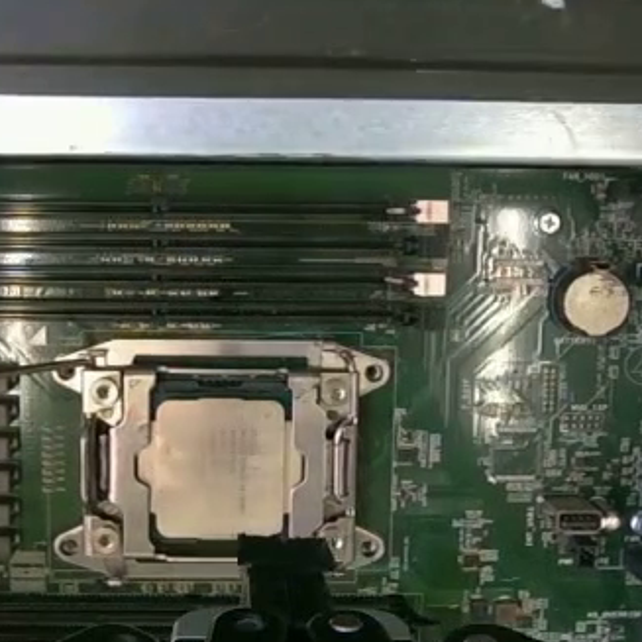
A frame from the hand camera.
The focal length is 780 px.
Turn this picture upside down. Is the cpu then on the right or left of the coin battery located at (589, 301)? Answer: right
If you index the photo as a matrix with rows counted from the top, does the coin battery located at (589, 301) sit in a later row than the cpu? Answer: no
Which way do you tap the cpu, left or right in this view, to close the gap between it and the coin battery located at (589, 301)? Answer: right
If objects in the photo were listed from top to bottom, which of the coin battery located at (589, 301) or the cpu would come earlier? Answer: the coin battery
